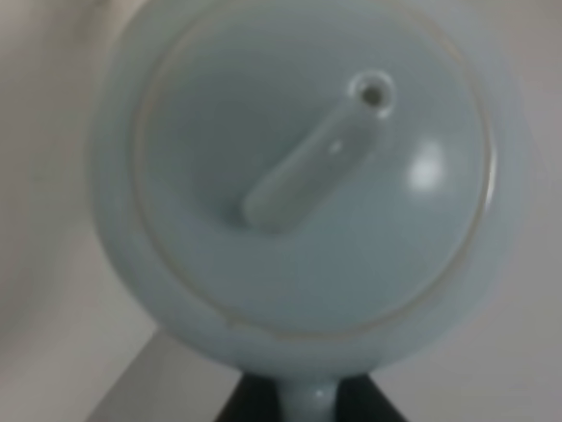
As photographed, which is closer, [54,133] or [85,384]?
[54,133]

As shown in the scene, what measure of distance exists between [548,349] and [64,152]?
0.318m

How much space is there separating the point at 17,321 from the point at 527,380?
306mm

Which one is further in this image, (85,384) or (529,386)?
(529,386)

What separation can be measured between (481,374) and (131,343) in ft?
0.729

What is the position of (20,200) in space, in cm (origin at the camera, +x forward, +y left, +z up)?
(20.5, 9.0, 0.3)

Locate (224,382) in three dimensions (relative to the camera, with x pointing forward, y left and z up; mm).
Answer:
(371, 36, -108)

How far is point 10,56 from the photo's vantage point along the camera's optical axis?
17.4 cm

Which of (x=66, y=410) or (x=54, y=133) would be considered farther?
(x=66, y=410)

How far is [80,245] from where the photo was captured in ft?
0.797

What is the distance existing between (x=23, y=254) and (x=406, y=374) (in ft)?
0.852

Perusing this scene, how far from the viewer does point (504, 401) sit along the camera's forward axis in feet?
1.241

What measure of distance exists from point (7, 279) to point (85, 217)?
3.7 centimetres

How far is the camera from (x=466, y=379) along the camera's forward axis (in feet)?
1.255

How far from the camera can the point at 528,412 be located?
0.374 metres

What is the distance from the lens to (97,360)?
0.302 m

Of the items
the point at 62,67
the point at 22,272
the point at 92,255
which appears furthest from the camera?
the point at 92,255

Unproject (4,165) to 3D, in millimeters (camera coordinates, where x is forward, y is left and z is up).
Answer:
(191, 89, 15)

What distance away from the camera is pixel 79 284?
25.6cm

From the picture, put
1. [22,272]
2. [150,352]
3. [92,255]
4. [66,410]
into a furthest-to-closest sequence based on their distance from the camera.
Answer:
1. [150,352]
2. [66,410]
3. [92,255]
4. [22,272]

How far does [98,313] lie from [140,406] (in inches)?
4.30

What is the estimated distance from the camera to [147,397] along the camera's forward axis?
14.34 inches

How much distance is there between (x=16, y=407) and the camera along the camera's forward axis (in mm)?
264
